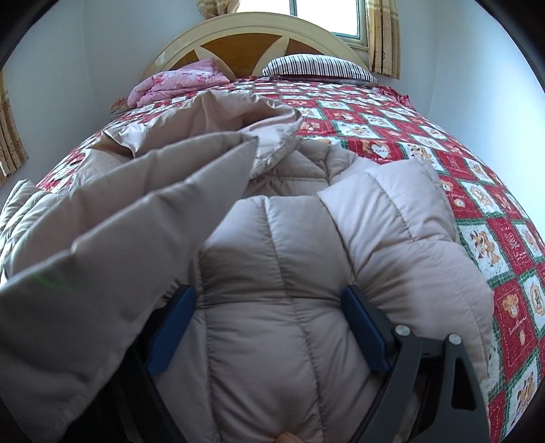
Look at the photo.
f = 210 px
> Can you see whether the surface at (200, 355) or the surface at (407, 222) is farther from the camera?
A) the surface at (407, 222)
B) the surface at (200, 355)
A
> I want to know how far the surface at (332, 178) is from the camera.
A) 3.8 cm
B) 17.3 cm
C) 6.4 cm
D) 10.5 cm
B
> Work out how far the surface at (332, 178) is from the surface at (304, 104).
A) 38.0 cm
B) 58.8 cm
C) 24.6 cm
A
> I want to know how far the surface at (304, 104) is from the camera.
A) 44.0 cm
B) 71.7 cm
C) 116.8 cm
A
